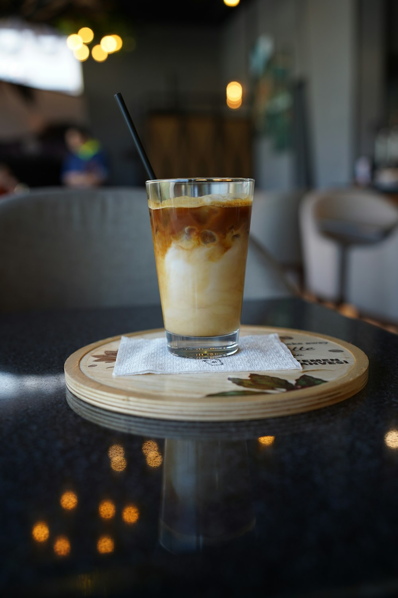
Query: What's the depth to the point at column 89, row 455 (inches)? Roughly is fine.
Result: 20
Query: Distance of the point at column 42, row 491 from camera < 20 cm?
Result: No.
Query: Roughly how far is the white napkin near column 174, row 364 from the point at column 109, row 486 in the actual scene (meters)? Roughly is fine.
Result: 0.18
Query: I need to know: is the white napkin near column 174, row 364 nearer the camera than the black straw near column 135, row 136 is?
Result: Yes.
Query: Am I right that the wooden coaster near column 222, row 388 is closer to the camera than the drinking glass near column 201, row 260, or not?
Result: Yes.
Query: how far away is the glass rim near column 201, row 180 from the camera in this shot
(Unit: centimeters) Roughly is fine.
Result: 64
